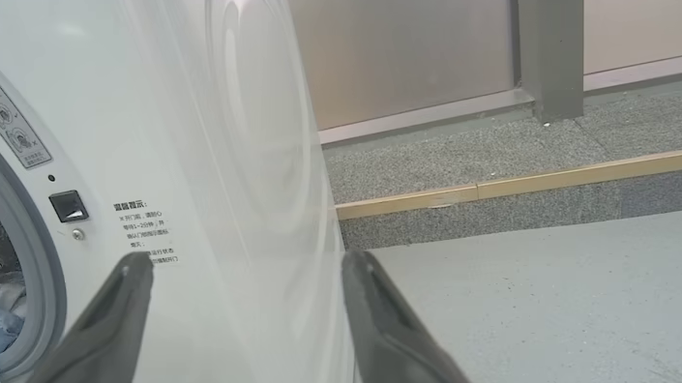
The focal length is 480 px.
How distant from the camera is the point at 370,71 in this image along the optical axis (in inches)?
46.23

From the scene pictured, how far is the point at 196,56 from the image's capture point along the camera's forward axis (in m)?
0.306

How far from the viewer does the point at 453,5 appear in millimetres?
1114

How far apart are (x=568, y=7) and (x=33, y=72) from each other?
1.055 meters

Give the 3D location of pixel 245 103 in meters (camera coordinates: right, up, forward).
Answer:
(-0.081, 0.074, 0.394)

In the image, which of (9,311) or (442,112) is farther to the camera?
(442,112)

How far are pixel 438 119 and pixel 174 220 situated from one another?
0.977m

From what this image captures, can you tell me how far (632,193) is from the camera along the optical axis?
976mm

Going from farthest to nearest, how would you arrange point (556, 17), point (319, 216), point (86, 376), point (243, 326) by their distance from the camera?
point (556, 17)
point (319, 216)
point (243, 326)
point (86, 376)

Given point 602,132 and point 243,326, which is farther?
point 602,132

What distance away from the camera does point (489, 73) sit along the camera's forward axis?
1185 millimetres

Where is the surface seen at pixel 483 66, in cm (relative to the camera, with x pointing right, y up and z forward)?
(31.8, 28.8, 117.8)

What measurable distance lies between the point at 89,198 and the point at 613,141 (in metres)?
1.012

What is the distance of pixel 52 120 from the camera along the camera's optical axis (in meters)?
0.252

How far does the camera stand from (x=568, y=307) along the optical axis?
0.810m

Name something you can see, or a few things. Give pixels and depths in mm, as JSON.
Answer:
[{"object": "raised wooden strip", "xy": [598, 172], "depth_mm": 969}]

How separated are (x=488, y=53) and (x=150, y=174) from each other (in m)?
1.045

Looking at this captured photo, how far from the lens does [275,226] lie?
0.432m
